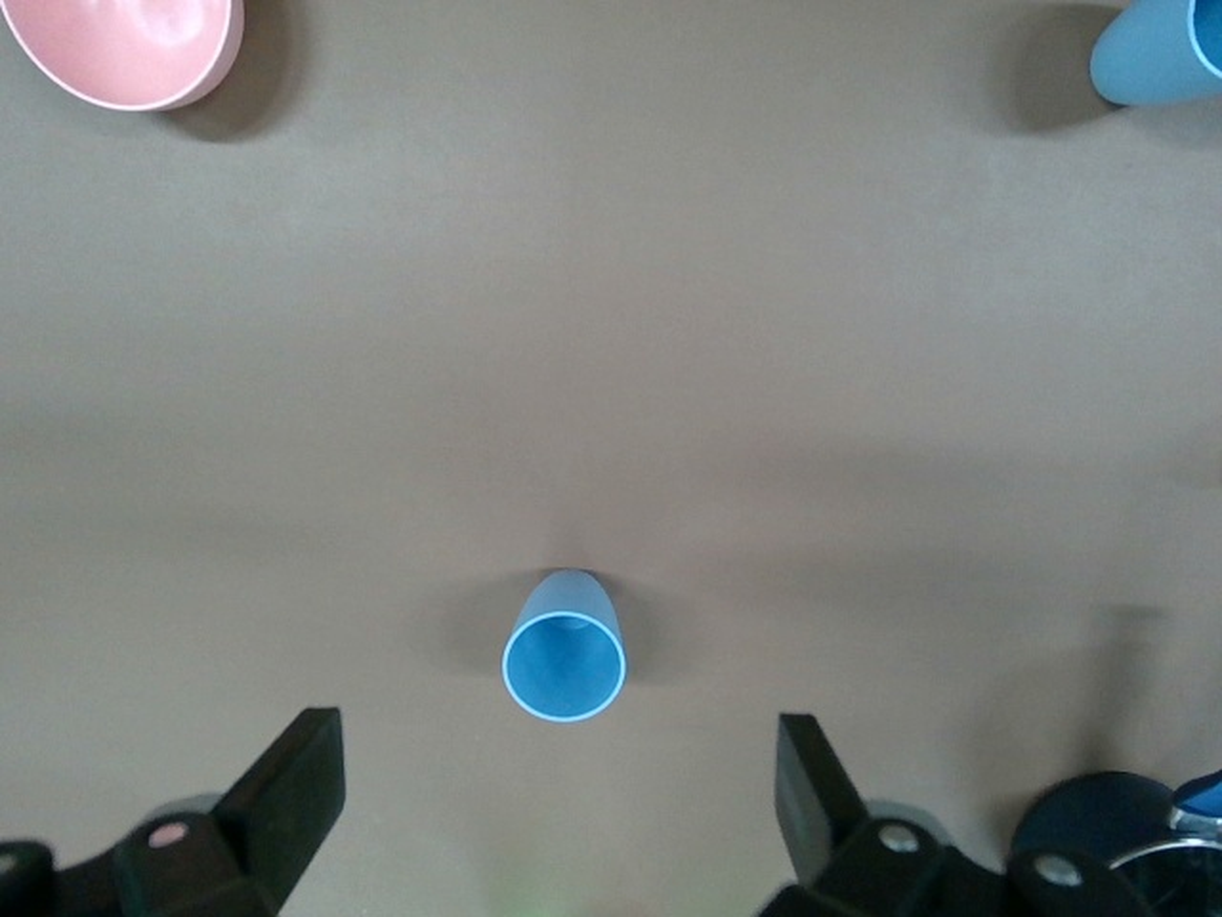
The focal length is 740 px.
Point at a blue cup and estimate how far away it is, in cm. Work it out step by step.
Position in the image: (562, 663)
Opposite edges: (564, 570), (564, 721)
Apparent size = 721 − 570 = 151 px
Real size ≈ 11.0 cm
Distance from the camera = focal length × real size ÷ apparent size = 740 × 11.0 ÷ 151 = 53.9 cm
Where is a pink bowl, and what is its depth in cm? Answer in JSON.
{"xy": [128, 56], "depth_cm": 46.8}
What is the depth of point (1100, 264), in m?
0.511
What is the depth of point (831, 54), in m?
0.479
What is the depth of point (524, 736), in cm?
60.9
